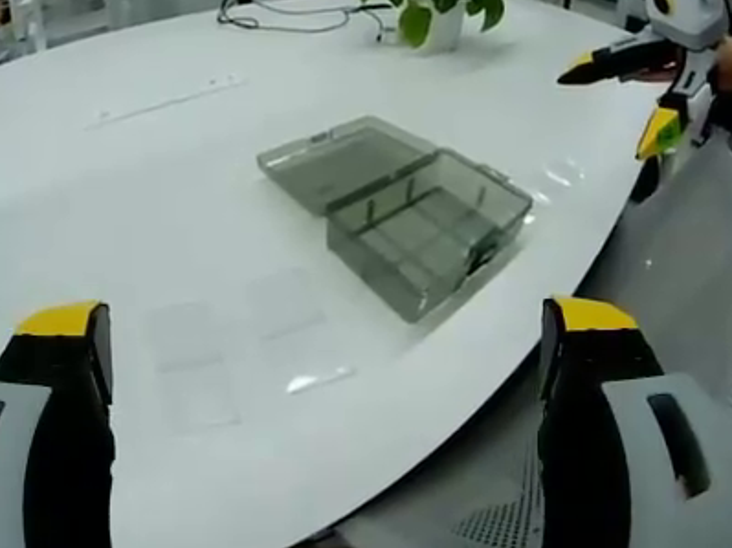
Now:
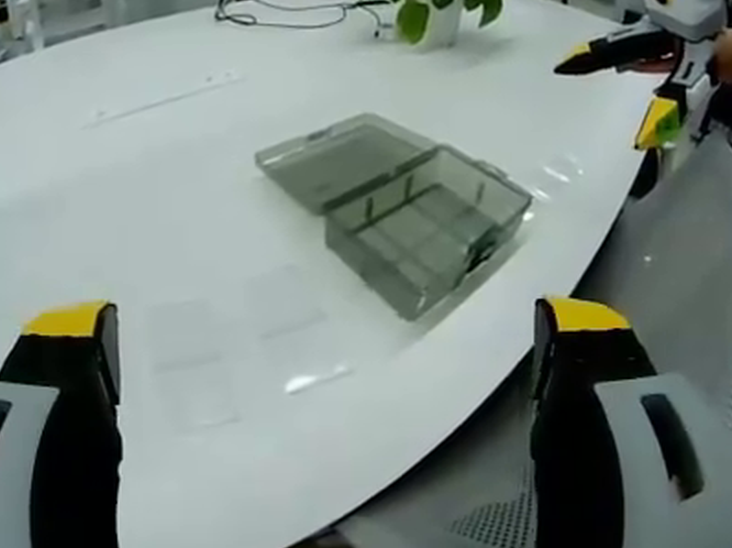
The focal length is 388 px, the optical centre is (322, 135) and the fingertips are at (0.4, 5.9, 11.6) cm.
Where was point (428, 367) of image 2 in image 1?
[430, 368]
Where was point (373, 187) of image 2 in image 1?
[374, 190]
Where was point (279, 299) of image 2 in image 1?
[286, 298]
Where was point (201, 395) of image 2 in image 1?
[200, 396]
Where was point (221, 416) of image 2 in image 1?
[222, 417]
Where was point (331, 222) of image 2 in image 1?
[333, 224]
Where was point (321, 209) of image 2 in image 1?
[324, 211]
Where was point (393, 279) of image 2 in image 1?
[394, 281]
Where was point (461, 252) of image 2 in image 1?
[462, 254]
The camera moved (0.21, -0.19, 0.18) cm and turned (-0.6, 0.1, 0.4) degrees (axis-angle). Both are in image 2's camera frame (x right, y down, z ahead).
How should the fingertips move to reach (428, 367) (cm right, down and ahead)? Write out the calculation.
In image 1: (430, 368)
Lens distortion: too large to triangulate
Estimated depth ~ 23.1 cm
Right of the camera ~ 7.5 cm
Down from the camera ~ 16.4 cm
From the fingertips = (right, down, depth) - fingertips = (7.5, 16.4, 23.1) - (0.4, 5.9, 11.6) = (7.1, 10.5, 11.5) cm
Between the fingers? no
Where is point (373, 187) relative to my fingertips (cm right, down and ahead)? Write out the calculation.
In image 1: (374, 190)
Lens distortion: small
With the camera's turn undone = (374, 190) rotated by (0.6, -0.1, -0.4) degrees = (374, 185)
Parallax in y = 185 - 187 = -2 px, too small to triangulate
Estimated depth ~ 35.6 cm
Right of the camera = (x - centre x) * depth / focal length = (373 - 322) * 35.6 / 388 = 4.7 cm
Down from the camera = (y - centre y) * depth / focal length = (187 - 135) * 35.6 / 388 = 4.8 cm
From the fingertips = (right, down, depth) - fingertips = (4.7, 4.8, 35.6) - (0.4, 5.9, 11.6) = (4.3, -1.1, 24.0) cm
Between the fingers? no
